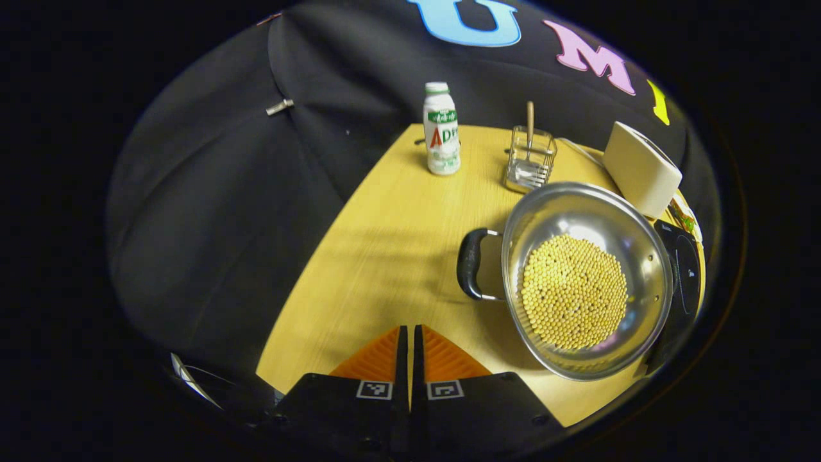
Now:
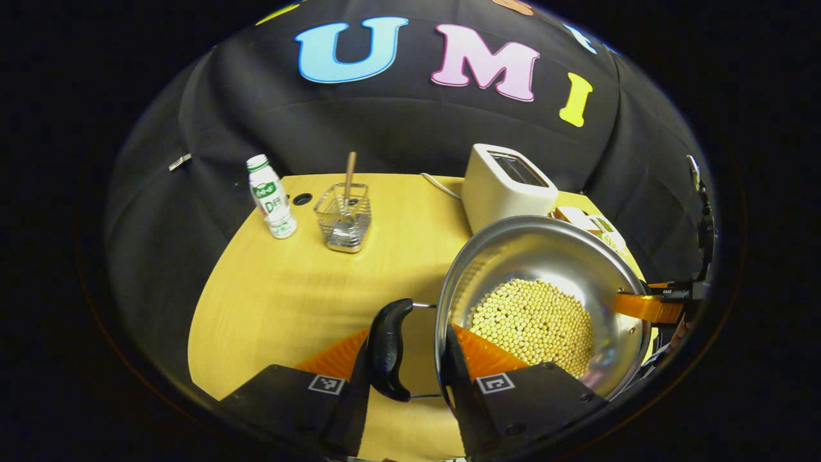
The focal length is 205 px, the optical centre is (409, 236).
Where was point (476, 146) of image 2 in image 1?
[618, 123]
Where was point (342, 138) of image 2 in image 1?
[478, 96]
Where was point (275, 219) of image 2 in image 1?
[448, 150]
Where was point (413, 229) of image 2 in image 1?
hidden
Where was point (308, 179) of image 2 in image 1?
hidden
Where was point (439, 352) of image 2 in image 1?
on the gripper
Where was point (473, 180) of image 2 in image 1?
[614, 153]
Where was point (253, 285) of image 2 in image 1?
[418, 223]
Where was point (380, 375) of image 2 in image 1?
on the gripper
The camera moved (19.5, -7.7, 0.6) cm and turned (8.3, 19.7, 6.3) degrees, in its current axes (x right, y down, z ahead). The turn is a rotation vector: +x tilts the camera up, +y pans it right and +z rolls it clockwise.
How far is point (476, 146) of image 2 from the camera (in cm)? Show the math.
Match in image 1: (618, 123)
Lens distortion: too large to triangulate
Depth by eye ≈ 38.2 cm
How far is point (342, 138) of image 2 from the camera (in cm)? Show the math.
Match in image 1: (478, 96)
Lens distortion: too large to triangulate
Depth by eye ≈ 53.6 cm
